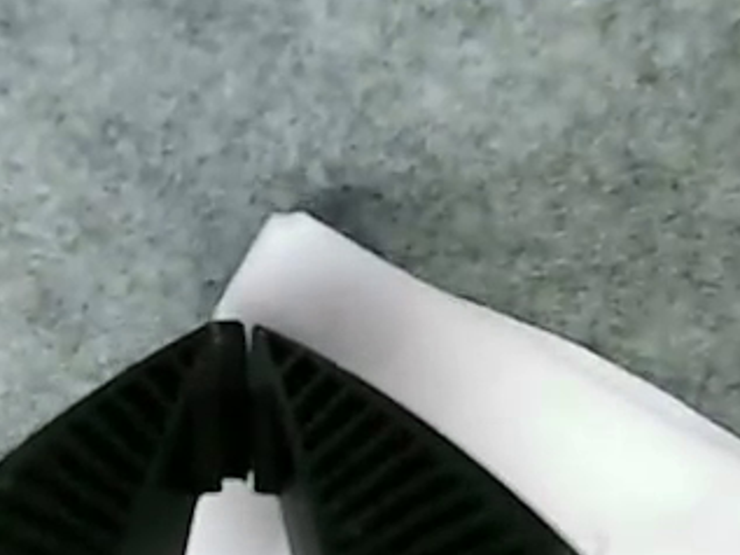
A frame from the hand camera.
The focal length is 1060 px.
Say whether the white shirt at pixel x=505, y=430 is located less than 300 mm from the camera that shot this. Yes
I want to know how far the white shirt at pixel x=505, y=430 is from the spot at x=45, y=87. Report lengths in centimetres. 6.7 cm
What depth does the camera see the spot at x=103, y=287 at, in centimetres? 12.4 cm
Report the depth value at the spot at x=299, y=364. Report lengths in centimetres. 11.8 cm
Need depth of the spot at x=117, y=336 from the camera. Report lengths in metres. 0.127 m
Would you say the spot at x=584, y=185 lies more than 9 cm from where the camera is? Yes
